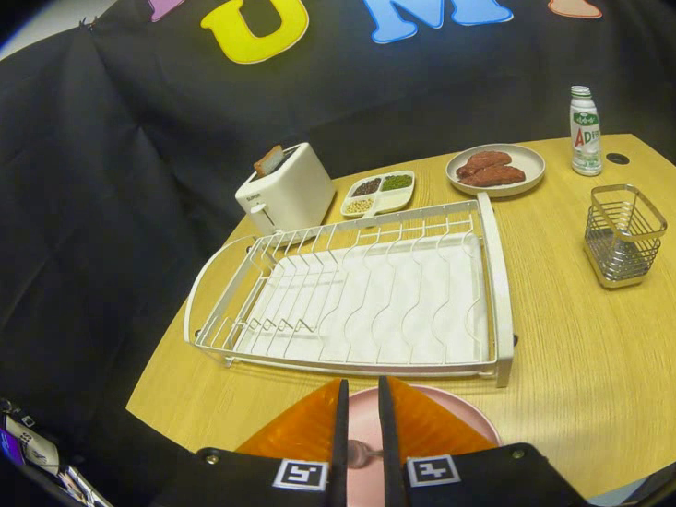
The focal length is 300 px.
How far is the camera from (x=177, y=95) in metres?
0.710

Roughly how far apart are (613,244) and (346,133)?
0.668m

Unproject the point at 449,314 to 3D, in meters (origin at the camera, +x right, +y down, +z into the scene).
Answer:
(0.130, 0.082, 0.329)

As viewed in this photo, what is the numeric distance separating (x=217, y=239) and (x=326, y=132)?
64.3cm

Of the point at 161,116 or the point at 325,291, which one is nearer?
the point at 325,291

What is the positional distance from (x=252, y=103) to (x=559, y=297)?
84.0 cm

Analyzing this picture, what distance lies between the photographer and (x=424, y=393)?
24.8cm

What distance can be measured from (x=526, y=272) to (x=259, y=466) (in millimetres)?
379

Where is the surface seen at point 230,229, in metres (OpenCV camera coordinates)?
(-0.401, -0.101, 1.069)

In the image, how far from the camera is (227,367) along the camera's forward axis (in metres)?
0.413

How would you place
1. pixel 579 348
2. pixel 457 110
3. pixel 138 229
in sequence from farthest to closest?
pixel 138 229 > pixel 457 110 > pixel 579 348

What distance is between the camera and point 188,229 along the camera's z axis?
1.007 m

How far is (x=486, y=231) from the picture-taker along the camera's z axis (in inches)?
9.44

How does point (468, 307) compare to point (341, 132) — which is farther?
point (341, 132)

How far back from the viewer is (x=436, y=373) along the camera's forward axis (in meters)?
0.269

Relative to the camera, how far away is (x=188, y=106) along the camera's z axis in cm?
73.5

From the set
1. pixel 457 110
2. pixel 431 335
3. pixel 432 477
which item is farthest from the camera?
pixel 457 110

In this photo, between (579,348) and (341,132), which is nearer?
(579,348)

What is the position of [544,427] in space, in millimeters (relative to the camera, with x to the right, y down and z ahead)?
(183, 181, 180)

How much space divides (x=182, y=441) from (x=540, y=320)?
0.522 metres

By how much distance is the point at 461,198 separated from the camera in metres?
0.513

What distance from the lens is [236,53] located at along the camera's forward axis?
60.1 cm

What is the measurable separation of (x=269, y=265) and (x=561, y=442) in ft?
1.791
